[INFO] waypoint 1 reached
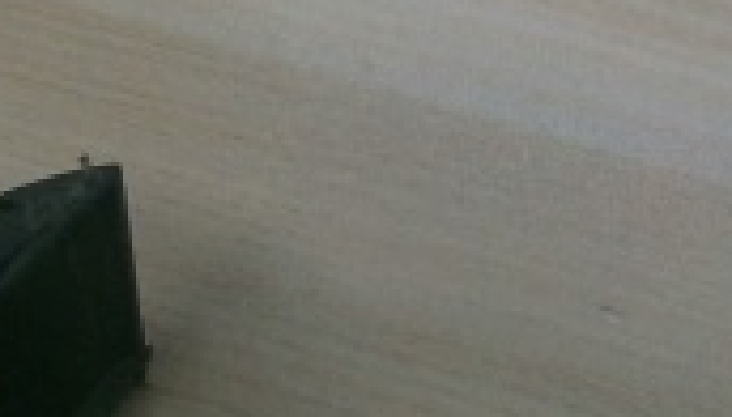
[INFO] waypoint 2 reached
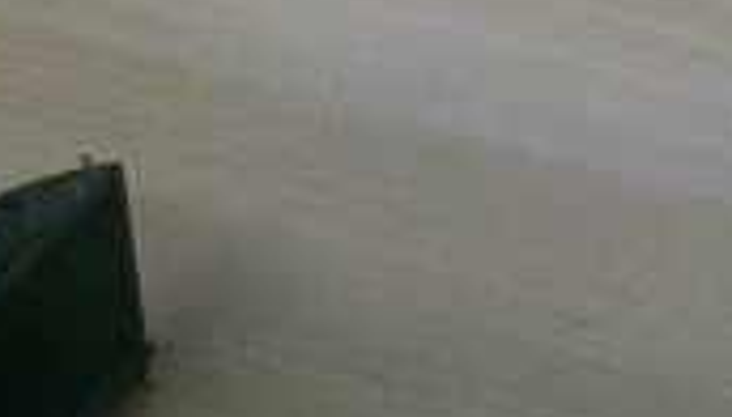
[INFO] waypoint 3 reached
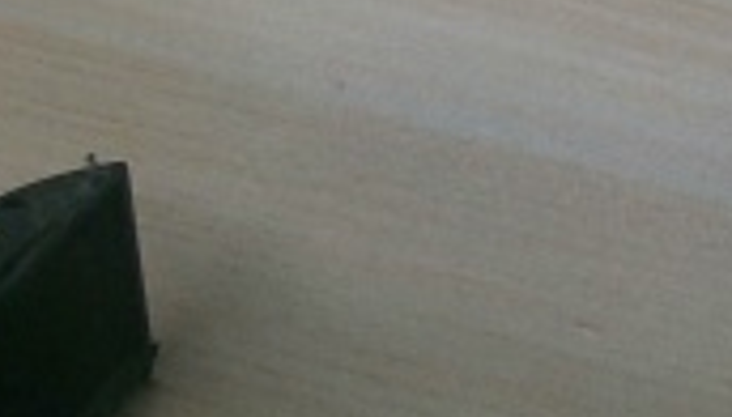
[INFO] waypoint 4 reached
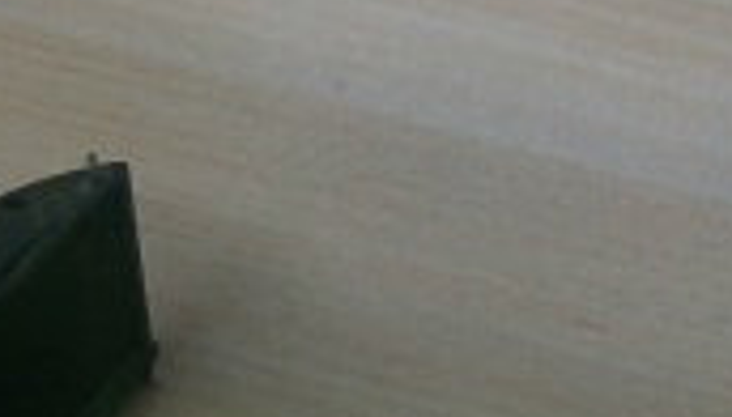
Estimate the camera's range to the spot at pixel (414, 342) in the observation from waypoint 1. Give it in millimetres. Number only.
99
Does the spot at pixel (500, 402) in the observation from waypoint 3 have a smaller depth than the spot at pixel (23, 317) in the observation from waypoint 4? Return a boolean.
false
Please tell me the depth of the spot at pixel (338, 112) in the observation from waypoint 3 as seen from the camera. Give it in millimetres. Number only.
111
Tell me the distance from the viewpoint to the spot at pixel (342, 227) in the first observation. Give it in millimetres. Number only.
105
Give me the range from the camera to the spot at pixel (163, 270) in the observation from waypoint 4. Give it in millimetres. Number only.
106
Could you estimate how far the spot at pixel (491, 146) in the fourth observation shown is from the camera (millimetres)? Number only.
107
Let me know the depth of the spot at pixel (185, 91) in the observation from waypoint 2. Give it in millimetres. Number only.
115
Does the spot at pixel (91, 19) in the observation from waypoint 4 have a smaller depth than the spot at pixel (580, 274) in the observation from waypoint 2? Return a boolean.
false
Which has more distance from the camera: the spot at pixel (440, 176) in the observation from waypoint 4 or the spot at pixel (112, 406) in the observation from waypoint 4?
spot at pixel (440, 176) in the observation from waypoint 4
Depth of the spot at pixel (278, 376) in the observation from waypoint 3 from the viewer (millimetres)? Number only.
100
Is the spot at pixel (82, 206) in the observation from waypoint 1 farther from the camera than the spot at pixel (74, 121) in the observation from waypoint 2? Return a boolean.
false
